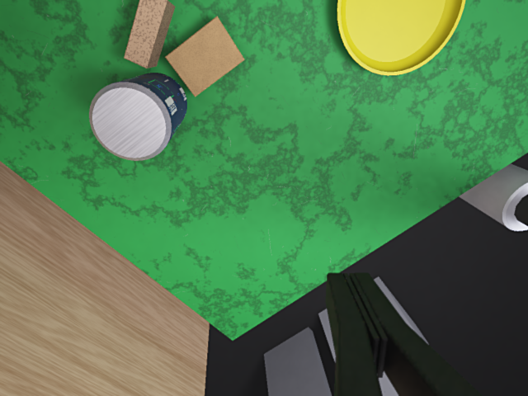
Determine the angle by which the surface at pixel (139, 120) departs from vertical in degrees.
90
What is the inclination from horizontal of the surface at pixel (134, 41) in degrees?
0
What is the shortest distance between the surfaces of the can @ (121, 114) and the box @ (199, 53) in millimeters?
9
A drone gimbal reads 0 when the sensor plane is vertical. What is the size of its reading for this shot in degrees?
63
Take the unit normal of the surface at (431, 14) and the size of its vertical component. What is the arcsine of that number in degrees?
90
